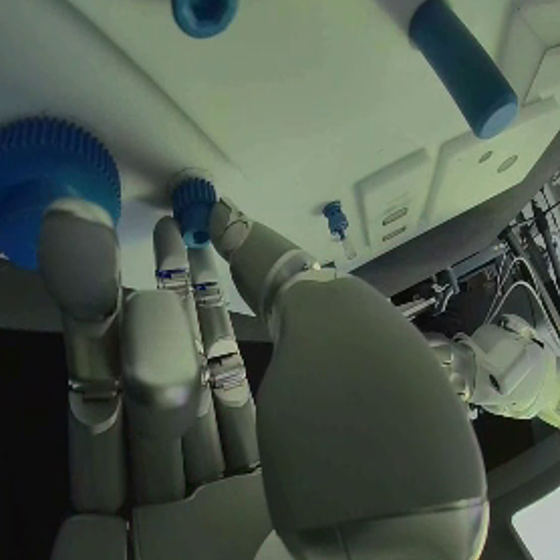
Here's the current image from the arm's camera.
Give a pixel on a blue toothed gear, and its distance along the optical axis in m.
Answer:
(41, 184), 0.065 meters
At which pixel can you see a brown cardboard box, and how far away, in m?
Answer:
not visible
